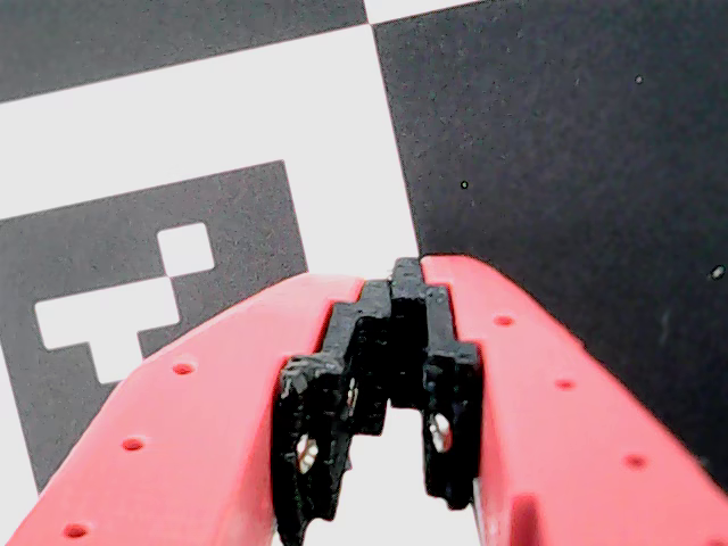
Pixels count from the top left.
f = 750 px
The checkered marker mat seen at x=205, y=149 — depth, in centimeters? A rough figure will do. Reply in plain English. The z-distance from the camera to the checkered marker mat seen at x=205, y=149 is 13 cm.
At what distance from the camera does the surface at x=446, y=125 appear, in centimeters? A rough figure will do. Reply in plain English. From the viewpoint of this photo, the surface at x=446, y=125 is 13 cm away.
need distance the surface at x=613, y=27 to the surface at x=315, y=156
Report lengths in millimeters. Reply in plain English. In the real scene, the surface at x=613, y=27 and the surface at x=315, y=156 are separated by 56 mm, point to point.
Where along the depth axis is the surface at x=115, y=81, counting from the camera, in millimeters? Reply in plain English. The range from the camera to the surface at x=115, y=81 is 129 mm.
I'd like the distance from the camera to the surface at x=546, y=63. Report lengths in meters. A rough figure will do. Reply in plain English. Along the camera's viewing axis, the surface at x=546, y=63 is 0.13 m out.
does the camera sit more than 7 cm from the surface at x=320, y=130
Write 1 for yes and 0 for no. 1
